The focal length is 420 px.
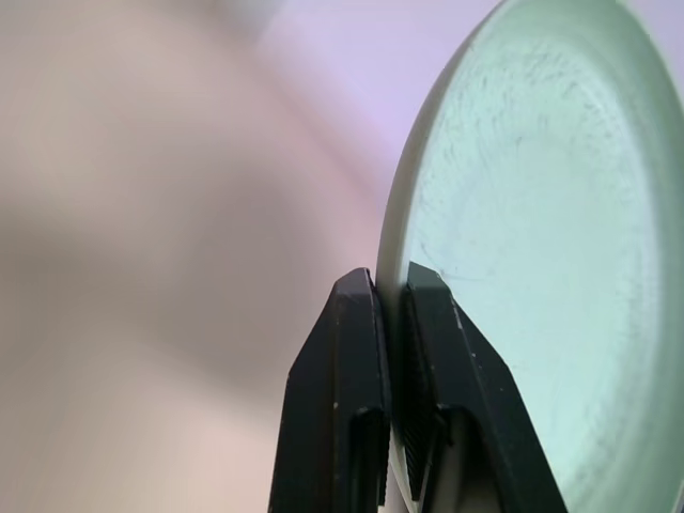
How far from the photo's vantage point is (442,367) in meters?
0.066

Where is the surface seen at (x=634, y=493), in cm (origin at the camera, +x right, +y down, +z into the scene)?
(11.7, 9.4, 16.5)

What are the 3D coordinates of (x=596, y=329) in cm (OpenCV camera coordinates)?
(10.2, 2.9, 16.5)

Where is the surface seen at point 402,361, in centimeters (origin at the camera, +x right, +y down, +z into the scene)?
(1.2, 2.0, 7.8)

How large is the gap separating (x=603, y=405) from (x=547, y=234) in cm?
7.8

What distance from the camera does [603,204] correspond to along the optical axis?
17.2cm

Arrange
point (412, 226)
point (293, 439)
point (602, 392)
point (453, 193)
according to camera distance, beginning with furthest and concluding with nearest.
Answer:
point (602, 392) → point (453, 193) → point (412, 226) → point (293, 439)

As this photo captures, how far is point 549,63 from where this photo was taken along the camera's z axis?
0.463ft

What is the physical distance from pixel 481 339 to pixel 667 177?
0.601ft

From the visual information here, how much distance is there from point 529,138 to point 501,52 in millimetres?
31

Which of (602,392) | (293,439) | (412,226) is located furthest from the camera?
(602,392)

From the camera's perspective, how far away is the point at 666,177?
0.192 metres

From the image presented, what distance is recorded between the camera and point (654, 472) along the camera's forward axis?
0.170 metres

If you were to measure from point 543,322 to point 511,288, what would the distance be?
0.069 feet

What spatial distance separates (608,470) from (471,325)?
141 millimetres

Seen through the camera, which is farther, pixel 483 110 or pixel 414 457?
pixel 483 110

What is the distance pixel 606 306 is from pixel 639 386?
0.140 feet

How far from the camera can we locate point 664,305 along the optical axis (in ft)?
0.646

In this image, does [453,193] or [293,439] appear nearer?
[293,439]

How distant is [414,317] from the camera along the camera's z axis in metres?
0.074

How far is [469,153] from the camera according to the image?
0.125m

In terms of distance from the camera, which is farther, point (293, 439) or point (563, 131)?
point (563, 131)

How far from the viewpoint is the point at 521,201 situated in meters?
0.139
